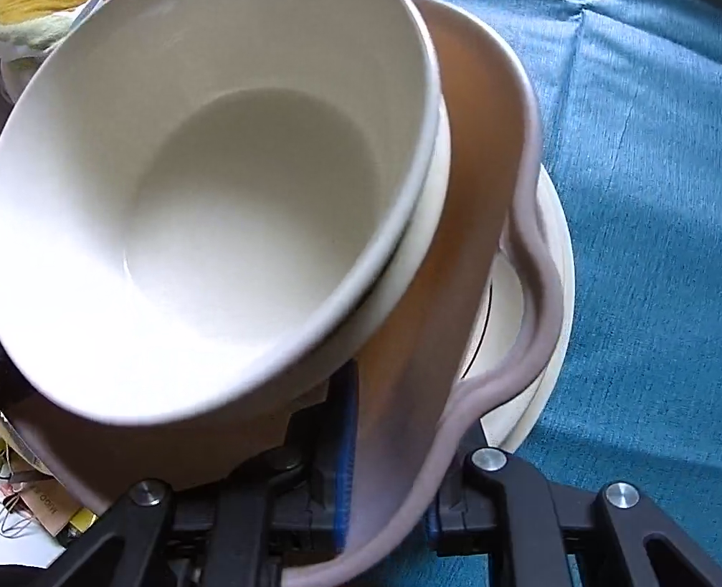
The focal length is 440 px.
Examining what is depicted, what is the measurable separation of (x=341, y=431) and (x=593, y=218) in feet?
0.51

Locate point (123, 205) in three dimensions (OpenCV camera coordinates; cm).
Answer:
(-7.5, -2.7, 12.4)

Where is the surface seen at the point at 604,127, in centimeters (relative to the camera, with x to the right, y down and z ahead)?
(12.1, -8.1, 18.5)

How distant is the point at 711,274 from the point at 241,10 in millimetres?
225

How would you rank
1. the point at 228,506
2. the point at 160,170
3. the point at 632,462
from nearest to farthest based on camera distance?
the point at 228,506
the point at 160,170
the point at 632,462

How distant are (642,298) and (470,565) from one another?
5.44 inches

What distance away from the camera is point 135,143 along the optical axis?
123 millimetres

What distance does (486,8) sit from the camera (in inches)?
8.27

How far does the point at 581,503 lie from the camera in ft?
0.23

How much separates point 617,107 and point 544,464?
177 millimetres

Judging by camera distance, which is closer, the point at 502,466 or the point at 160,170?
the point at 502,466

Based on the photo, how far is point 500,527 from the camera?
0.215 ft

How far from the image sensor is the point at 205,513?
0.07 metres

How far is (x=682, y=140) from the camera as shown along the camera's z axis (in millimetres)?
175

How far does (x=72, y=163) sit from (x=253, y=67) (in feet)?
0.21

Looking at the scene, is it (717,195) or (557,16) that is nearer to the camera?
(717,195)

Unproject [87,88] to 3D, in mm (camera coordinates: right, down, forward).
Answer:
(-83, -60, 104)

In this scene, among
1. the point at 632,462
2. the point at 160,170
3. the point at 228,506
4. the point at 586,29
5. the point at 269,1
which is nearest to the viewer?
the point at 228,506

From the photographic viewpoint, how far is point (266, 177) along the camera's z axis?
0.12 metres

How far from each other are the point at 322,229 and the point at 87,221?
72 mm

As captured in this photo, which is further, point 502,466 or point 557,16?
point 557,16

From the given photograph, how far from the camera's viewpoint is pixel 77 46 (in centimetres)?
9.4

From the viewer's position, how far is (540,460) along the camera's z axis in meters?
0.16
